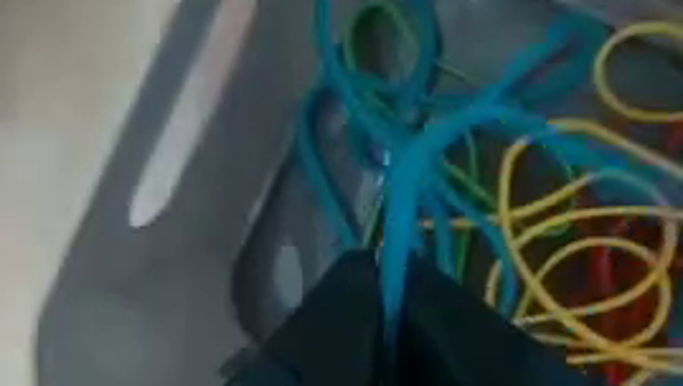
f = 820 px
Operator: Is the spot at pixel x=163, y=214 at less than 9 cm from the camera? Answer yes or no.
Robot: no
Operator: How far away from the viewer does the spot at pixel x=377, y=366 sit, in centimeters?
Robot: about 7.8 cm
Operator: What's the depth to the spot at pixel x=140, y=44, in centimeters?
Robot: about 24.1 cm
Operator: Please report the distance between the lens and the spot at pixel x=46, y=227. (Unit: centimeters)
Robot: about 24.9 cm
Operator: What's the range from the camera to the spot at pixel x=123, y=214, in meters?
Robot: about 0.166 m
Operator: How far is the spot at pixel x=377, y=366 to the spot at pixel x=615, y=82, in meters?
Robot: about 0.152 m
